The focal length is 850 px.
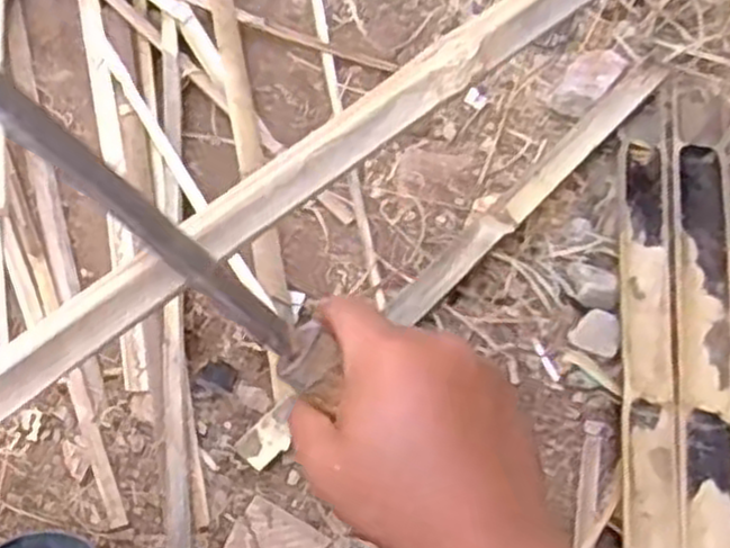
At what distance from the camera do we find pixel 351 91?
1178mm

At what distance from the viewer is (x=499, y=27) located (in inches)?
17.13

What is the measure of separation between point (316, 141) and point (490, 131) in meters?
0.83

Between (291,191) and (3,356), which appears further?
(291,191)

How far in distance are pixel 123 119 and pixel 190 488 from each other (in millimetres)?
479

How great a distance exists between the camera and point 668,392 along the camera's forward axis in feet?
3.15

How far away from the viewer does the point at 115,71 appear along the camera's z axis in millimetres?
1066

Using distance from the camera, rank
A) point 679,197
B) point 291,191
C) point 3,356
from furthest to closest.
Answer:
point 679,197, point 291,191, point 3,356

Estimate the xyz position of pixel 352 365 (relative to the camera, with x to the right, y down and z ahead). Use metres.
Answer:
(-0.007, 0.039, 0.363)

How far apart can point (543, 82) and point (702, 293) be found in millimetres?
385

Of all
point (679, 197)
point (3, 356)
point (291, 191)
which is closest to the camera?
point (3, 356)

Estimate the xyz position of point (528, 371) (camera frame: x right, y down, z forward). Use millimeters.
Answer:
(172, 111, 997)

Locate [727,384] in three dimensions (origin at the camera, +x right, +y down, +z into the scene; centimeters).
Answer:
(36.2, 11.9, 97.6)

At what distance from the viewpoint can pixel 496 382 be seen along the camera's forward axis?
36.8cm

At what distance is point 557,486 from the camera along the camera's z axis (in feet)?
3.03

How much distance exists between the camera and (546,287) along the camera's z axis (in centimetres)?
106.1

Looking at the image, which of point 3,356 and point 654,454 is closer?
point 3,356

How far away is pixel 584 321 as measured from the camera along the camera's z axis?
3.414ft

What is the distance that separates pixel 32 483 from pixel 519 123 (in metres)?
0.78

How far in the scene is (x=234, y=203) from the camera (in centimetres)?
38.0

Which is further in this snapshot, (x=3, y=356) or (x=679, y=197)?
(x=679, y=197)

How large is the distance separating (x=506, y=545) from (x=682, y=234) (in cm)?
84.3

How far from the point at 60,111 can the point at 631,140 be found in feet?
2.35
